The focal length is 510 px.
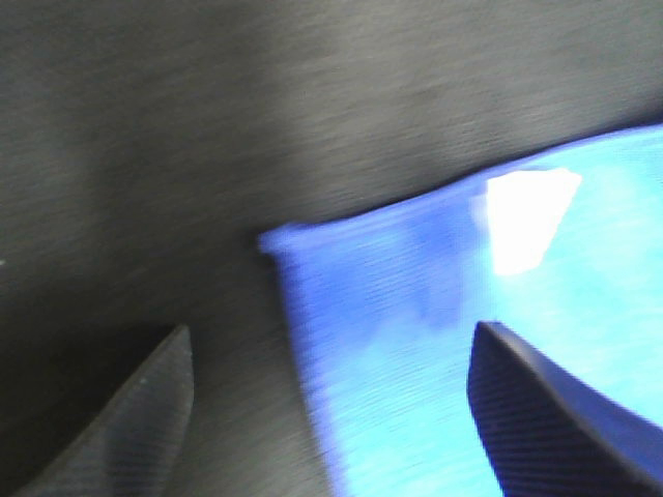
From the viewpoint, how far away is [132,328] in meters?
0.116

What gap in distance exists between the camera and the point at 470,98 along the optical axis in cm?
13.8

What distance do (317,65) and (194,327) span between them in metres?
0.069

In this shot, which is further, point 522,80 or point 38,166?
point 522,80

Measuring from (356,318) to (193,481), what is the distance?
0.056 metres

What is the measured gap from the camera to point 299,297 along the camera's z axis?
0.128 meters

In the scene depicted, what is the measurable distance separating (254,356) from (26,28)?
86 mm

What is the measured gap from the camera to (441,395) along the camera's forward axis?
0.477 ft

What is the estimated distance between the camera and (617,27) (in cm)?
15.1

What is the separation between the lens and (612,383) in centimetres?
16.6

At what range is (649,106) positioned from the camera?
0.159 m

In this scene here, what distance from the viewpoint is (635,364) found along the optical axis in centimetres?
16.9

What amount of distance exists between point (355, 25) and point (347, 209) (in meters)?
0.045

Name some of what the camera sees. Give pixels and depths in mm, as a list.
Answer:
- tag [528, 217]: 148 mm

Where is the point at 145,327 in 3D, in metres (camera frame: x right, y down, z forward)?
(-0.042, 0.023, 0.117)

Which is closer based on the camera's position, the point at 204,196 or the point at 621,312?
the point at 204,196

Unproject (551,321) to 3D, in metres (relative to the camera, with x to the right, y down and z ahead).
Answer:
(0.067, 0.029, 0.156)

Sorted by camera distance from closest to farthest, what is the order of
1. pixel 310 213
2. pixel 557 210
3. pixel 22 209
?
pixel 22 209, pixel 310 213, pixel 557 210
